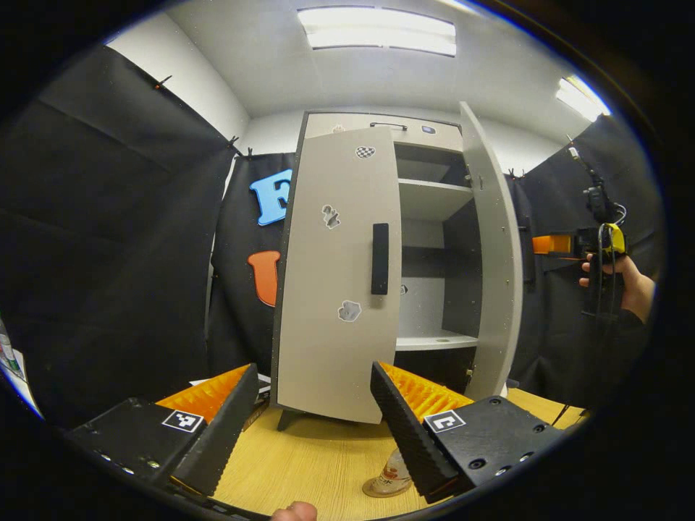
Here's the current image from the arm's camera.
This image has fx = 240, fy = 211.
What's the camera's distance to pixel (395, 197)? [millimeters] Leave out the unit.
453
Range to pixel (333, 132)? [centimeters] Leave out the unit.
59.4
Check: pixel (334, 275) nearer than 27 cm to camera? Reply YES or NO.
NO
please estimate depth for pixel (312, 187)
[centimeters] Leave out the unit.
53.0
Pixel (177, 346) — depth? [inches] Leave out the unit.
29.4
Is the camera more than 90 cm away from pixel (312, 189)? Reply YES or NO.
NO
